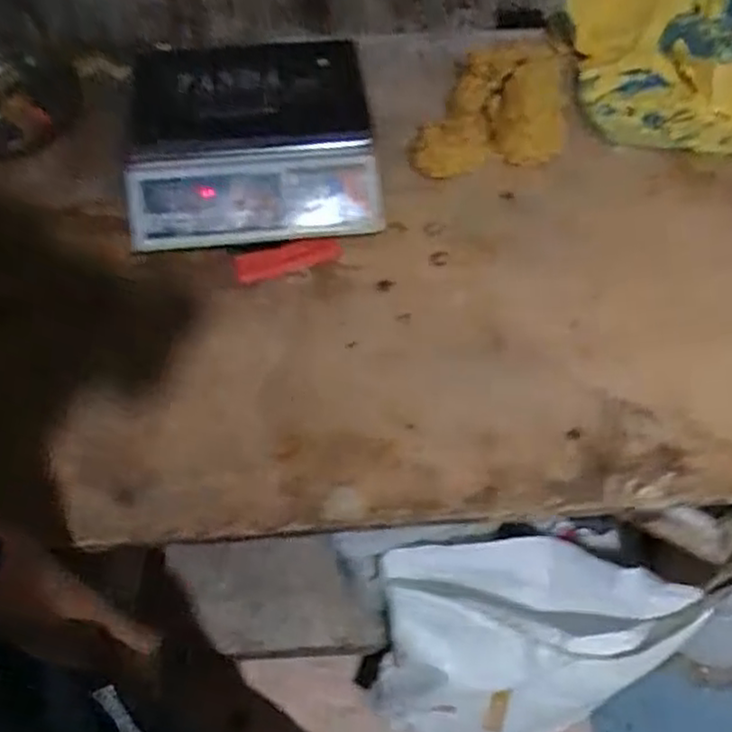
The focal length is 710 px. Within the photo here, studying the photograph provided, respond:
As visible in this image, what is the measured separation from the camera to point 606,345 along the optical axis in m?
0.935

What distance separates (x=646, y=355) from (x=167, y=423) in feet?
2.056

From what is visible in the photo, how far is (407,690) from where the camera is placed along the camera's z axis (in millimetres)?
1130

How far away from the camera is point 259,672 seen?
143.1 cm

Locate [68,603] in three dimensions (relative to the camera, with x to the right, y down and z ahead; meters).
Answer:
(-0.261, 0.209, 0.628)

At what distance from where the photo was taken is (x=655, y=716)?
4.639ft

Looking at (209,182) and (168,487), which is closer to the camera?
(168,487)

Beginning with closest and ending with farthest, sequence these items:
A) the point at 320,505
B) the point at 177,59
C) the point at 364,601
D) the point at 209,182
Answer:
the point at 320,505, the point at 209,182, the point at 177,59, the point at 364,601

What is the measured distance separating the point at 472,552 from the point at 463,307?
401mm

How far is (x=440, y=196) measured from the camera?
1127mm

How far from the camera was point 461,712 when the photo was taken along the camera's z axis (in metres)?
1.222

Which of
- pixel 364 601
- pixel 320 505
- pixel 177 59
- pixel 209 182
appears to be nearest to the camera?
pixel 320 505

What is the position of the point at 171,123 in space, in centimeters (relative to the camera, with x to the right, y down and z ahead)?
(-29.2, -36.4, 107.4)

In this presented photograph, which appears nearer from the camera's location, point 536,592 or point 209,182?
point 209,182

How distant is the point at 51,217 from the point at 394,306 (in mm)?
480

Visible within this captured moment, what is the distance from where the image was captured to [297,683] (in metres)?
1.421

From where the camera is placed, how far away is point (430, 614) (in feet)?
3.473

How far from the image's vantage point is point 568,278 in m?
0.955

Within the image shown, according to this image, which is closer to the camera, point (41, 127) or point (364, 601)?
point (41, 127)

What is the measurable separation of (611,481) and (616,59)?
0.860 m

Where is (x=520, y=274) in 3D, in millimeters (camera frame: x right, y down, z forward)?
(210, -124, 969)

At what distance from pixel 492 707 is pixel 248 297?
0.778 m

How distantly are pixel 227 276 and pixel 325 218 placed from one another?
15.4 cm
